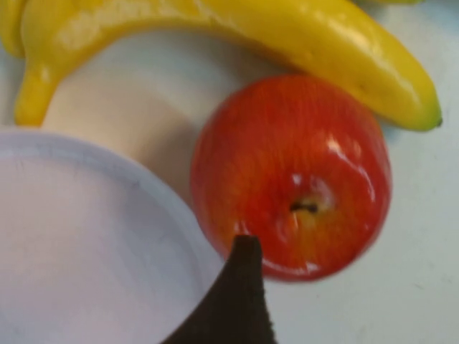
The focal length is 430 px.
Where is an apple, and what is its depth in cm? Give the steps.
Location: (290, 165)
Opposite edges: (200, 134), (384, 219)
Apparent size = √((384 - 200)² + (219 - 134)²) = 203 px
Physical size ≈ 7.6 cm
Distance from the camera = focal length · physical size / apparent size = 430 · 7.6 / 203 = 16.1 cm
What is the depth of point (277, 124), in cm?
15.0
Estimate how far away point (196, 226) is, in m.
0.216
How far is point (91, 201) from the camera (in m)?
0.219
